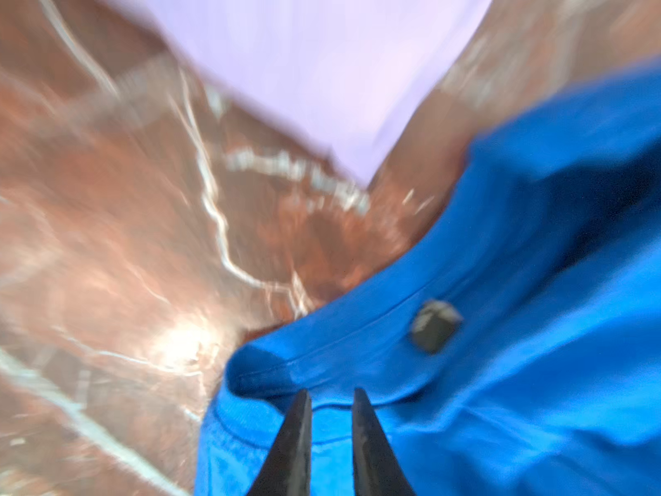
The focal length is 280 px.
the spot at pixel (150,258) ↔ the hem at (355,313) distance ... 0.083 metres
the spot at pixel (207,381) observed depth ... 0.118 metres
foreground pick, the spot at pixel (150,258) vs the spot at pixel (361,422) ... the spot at pixel (361,422)
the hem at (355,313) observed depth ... 0.115 metres
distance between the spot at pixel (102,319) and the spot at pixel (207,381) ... 0.047 metres
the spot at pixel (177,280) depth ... 0.110 metres
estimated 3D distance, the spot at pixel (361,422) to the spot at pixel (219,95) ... 0.110 metres
